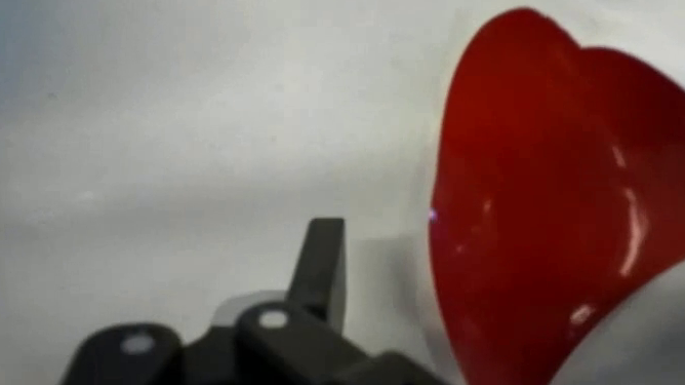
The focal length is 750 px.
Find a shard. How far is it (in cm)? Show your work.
Location: (544, 196)
Endpoints: (468, 21), (649, 282)
Apparent size = √((649 - 468)² + (282 - 21)²) = 318 px
Physical size ≈ 7.0 cm
Depth = focal length × physical size / apparent size = 750 × 7.0 / 318 = 16.5 cm
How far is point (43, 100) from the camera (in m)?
0.178
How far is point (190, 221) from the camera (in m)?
0.187
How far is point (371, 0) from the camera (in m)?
0.164
